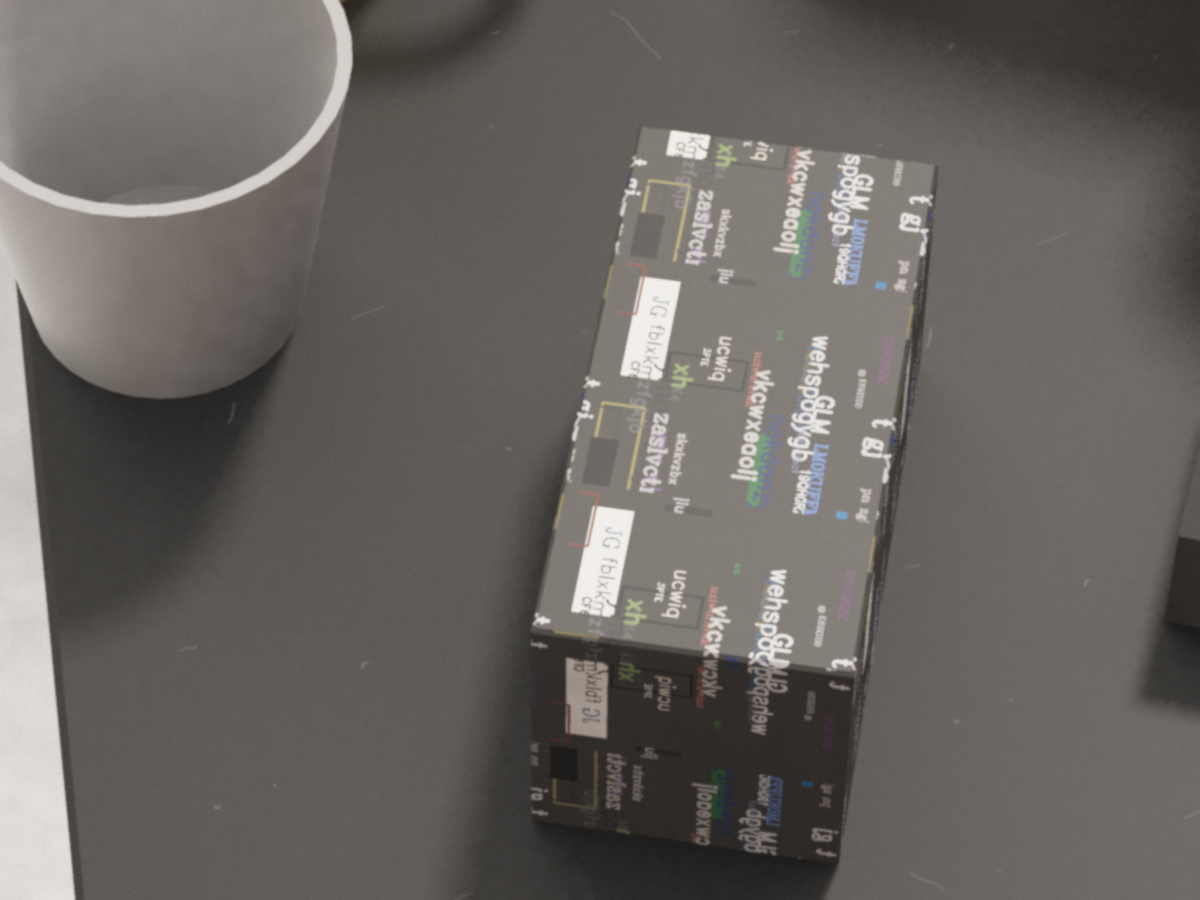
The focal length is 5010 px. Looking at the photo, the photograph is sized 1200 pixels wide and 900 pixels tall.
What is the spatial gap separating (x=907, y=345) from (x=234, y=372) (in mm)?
158

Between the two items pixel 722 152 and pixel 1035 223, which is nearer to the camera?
pixel 722 152

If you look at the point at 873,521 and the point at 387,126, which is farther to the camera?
the point at 387,126

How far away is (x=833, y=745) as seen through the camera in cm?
97.1

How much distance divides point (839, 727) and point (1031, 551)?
0.103 meters

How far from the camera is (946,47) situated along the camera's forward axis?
1.139m

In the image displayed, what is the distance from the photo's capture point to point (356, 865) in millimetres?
1004

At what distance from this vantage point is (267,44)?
1.070 m

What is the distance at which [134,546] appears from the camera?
3.451ft

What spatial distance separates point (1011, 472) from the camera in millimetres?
1066

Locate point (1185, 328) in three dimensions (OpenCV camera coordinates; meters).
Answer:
(0.127, -0.026, 1.090)

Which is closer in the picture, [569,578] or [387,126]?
[569,578]

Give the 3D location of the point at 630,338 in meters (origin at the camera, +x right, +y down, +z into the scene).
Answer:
(0.006, -0.022, 1.001)

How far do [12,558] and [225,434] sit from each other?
1.101 metres

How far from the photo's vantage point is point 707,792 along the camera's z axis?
992 millimetres

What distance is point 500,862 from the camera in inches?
39.56

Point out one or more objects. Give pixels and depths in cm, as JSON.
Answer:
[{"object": "cup", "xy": [165, 141], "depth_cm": 109.9}]

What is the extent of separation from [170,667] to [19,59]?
0.136m
